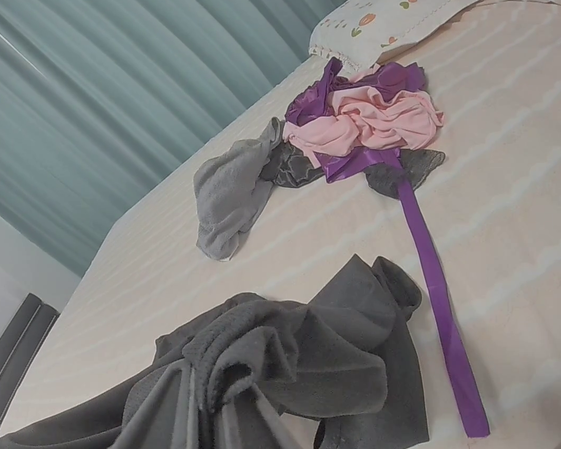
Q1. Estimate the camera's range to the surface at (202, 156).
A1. Close to 1164 mm.

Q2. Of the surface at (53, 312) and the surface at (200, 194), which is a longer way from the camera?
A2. I think the surface at (53, 312).

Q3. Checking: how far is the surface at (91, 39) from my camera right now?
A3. I'd estimate 1132 mm.

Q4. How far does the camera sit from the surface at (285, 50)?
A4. About 1373 mm.

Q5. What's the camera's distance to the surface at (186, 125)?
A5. Its depth is about 1569 mm.

